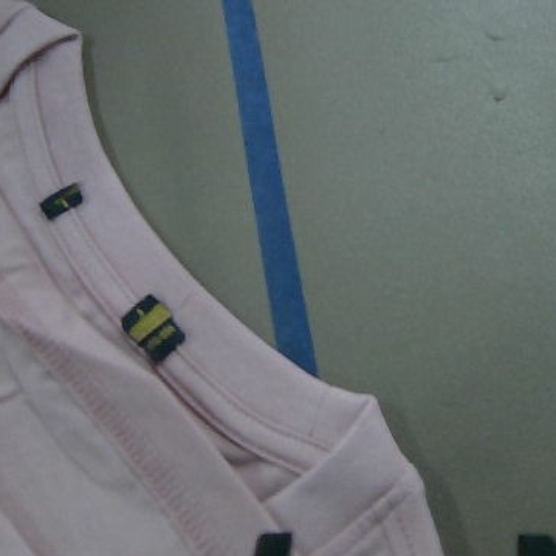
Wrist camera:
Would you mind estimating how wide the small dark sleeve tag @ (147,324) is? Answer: Something like 1.6 centimetres.
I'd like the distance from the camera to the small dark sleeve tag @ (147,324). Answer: Roughly 20.2 centimetres from the viewpoint.
